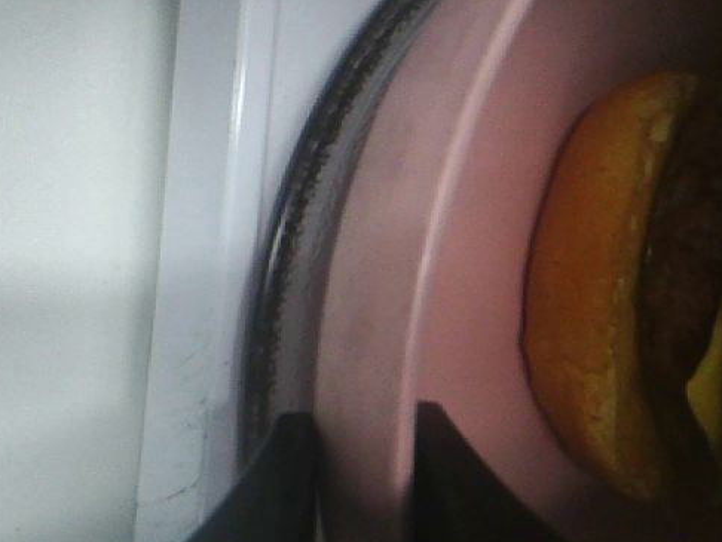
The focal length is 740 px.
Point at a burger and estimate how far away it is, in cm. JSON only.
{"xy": [670, 336], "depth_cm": 15.6}
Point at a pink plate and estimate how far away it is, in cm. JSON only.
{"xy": [545, 24], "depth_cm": 15.7}
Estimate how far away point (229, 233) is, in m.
0.13
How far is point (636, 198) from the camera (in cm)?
16.2
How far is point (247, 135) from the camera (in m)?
0.13
